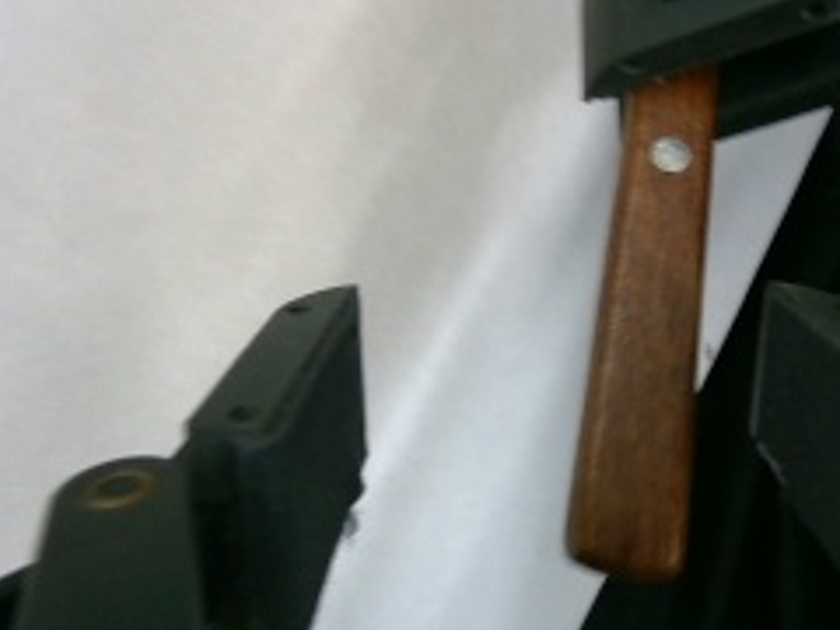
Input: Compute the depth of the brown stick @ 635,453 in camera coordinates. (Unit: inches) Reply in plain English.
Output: The distance from the camera to the brown stick @ 635,453 is 4.1 in.
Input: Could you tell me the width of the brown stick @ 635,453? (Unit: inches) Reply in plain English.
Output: The physical width of the brown stick @ 635,453 comes out to 0.5 in.
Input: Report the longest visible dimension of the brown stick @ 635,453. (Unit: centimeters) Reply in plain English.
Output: The longest visible dimension of the brown stick @ 635,453 is 7.6 cm.
